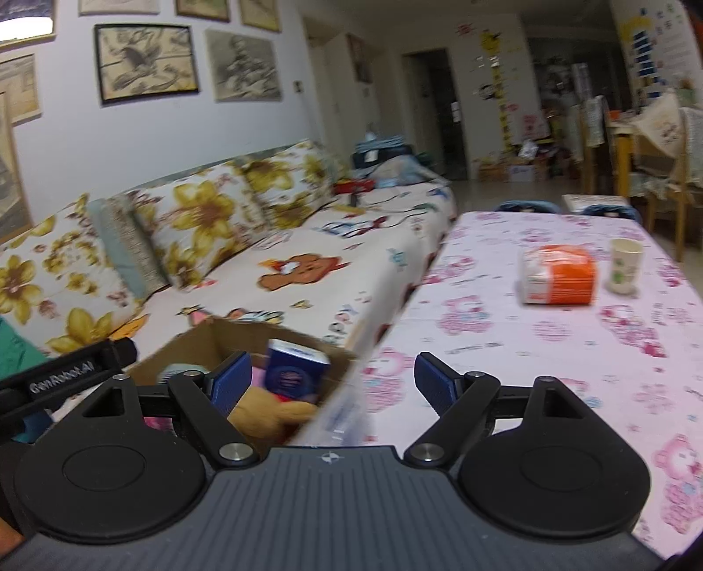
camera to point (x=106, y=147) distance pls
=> 2.8 feet.
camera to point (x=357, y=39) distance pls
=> 7.9 feet.
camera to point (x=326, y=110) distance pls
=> 7.7 feet.
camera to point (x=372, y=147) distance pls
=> 5.8 feet.
